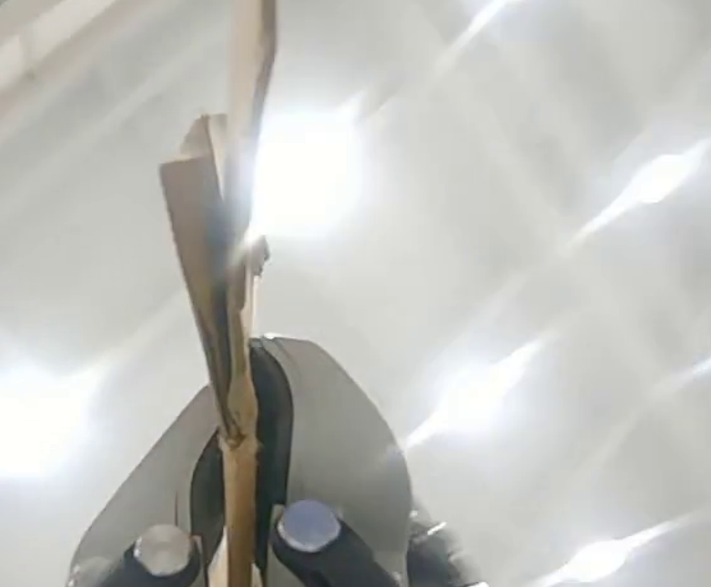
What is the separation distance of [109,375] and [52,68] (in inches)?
77.45

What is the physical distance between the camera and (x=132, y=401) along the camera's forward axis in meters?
3.676

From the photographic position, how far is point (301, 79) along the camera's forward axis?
13.389ft

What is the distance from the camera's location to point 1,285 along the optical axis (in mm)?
3573

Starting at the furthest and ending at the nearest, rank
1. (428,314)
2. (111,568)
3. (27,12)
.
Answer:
1. (428,314)
2. (27,12)
3. (111,568)

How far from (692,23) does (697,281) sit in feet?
5.714

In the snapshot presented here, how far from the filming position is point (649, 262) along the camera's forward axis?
4.678m

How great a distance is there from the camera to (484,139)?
14.419 ft

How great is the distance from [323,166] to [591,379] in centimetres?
232.9

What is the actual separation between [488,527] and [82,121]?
3.853 m

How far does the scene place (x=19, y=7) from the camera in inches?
135.54

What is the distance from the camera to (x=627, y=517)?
464.2 centimetres

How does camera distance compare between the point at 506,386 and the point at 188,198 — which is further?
the point at 506,386

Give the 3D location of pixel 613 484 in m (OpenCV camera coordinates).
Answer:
(1.842, 1.358, 4.607)

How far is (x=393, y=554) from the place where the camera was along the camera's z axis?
0.092m

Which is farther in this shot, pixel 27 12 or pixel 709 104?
pixel 709 104

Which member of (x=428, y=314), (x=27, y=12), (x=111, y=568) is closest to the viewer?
(x=111, y=568)

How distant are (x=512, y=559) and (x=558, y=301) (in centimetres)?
182.2

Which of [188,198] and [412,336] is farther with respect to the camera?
[412,336]

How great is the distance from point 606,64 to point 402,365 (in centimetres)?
240.1

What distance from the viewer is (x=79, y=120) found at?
3779 millimetres

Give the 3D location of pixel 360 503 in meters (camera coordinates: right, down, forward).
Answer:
(0.002, 0.033, 0.095)

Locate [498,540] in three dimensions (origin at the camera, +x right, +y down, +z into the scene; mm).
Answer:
(1055, 1735, 4397)
